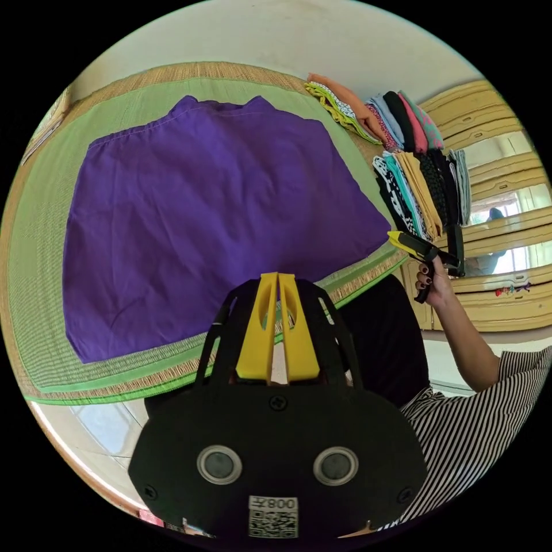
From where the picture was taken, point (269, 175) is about 10.0 in away.
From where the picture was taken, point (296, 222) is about 10.6 in away.
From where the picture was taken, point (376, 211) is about 15.0 in away.
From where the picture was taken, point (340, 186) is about 13.6 in away.
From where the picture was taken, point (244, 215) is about 9.2 in away.
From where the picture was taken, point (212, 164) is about 8.7 in away.
